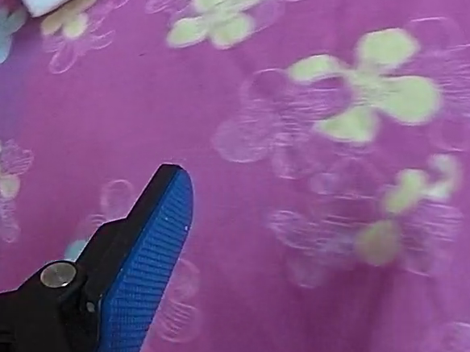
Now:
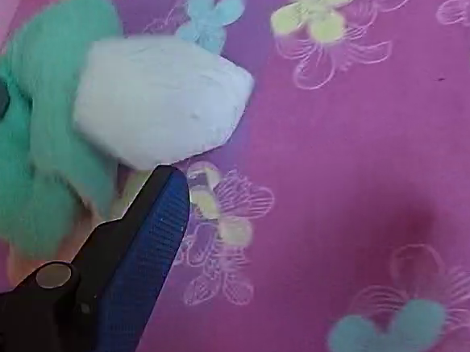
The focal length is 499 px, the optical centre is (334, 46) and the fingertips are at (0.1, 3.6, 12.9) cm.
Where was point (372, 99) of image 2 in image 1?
[97, 75]
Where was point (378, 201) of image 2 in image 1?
[96, 149]
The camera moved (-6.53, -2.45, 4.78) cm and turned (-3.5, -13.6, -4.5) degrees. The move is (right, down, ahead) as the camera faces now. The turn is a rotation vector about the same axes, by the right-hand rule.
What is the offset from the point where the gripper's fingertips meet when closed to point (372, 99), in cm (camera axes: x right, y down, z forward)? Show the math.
Same point in image 1: (97, 75)
Lens distortion: too large to triangulate
Estimated depth ≈ 16.8 cm
Right of the camera = (x - centre x) × depth / focal length = (372 - 334) × 16.8 / 499 = 1.3 cm
Down from the camera = (y - centre y) × depth / focal length = (99 - 46) × 16.8 / 499 = 1.8 cm
Offset = (right, down, depth) - fingertips = (1.3, 1.8, 16.8) - (0.1, 3.6, 12.9) = (1.2, -1.8, 3.9) cm
If I closed now, would that point be between the fingertips? no
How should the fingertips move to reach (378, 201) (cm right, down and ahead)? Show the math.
Same point in image 1: (96, 149)
Lens distortion: too large to triangulate
Estimated depth ≈ 14.9 cm
Right of the camera ≈ 1.4 cm
Down from the camera ≈ 4.8 cm
Offset = (right, down, depth) - fingertips = (1.4, 4.8, 14.9) - (0.1, 3.6, 12.9) = (1.3, 1.2, 2.0) cm
If I closed now, would that point be between the fingertips? no
